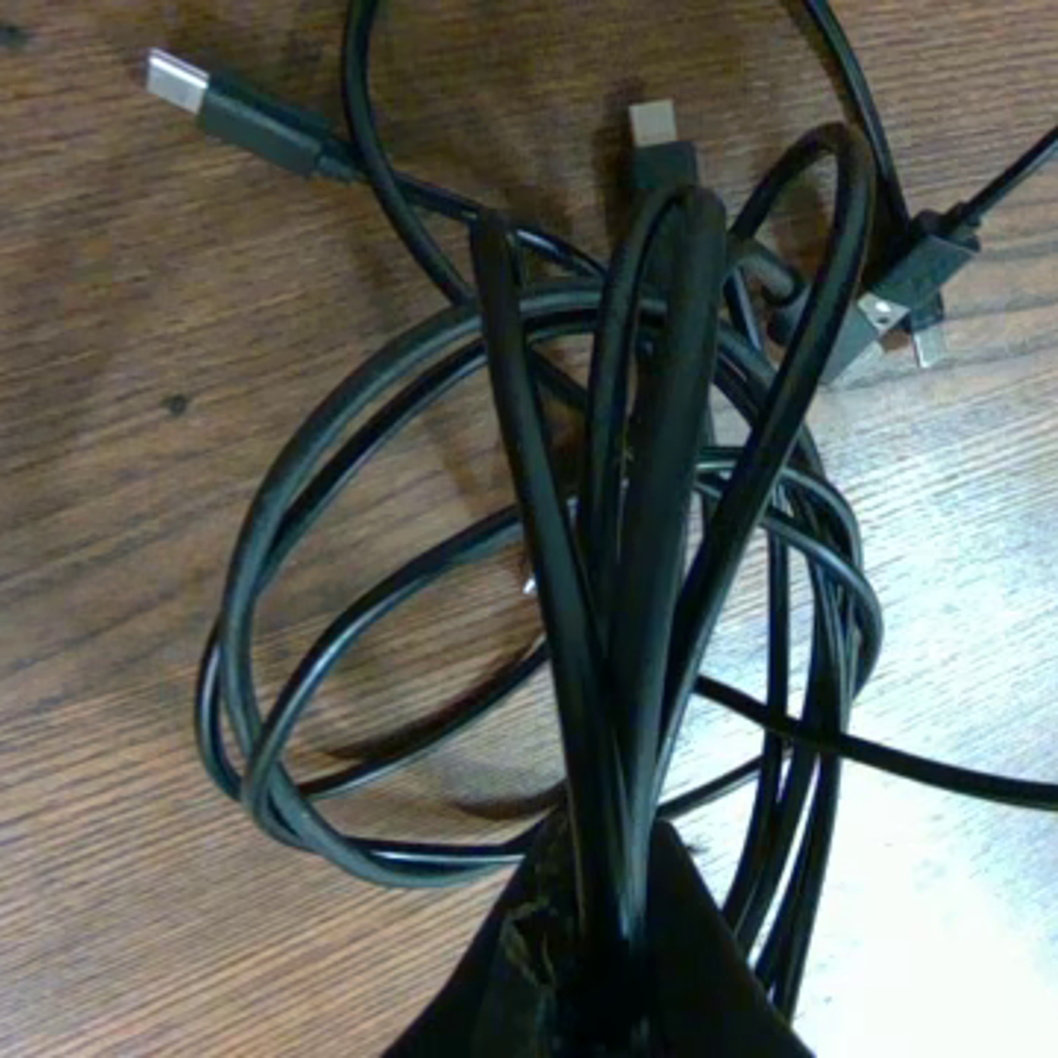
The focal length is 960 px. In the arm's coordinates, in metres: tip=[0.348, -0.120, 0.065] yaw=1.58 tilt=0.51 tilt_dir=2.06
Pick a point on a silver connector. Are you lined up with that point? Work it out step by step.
Silver connector: pixel (174, 77)
Going straight down, the gripper lands at: (420, 634)
Gap right in the picture ≈ -0.030 m
Gap up in the picture ≈ 0.083 m
Picture right, in the arm's axes = (cos(yaw), sin(yaw)) = (cos(1.58), sin(1.58)) = (-0.009, 1.000)
Picture up, in the arm's axes = (-sin(yaw), cos(yaw)) = (-1.000, -0.009)
Move = gap right × picture right + gap up × picture up = -0.030 × (-0.009, 1.000) + 0.083 × (-1.000, -0.009) = (-0.083, -0.031) m
Goal = tip + move = (0.348, -0.120) + (-0.083, -0.031) = (0.265, -0.151) m
Distance to move = √((-0.083)² + (-0.031)²) = 0.089 m
Lined up (within 0.02 m)? 0.089 ≥ 0.02, so no
